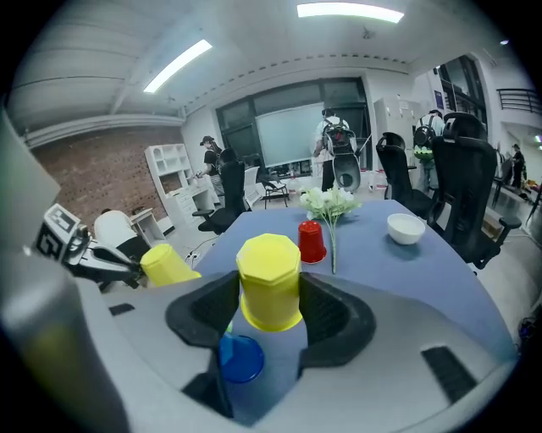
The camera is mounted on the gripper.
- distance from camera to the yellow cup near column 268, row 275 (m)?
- Roughly 0.08 metres.
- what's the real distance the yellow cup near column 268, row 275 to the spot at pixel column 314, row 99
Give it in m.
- I get 3.49 metres.
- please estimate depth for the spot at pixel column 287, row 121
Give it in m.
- It's 2.61 metres away.
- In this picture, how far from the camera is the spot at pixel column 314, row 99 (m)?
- Somewhere near 2.23 metres.
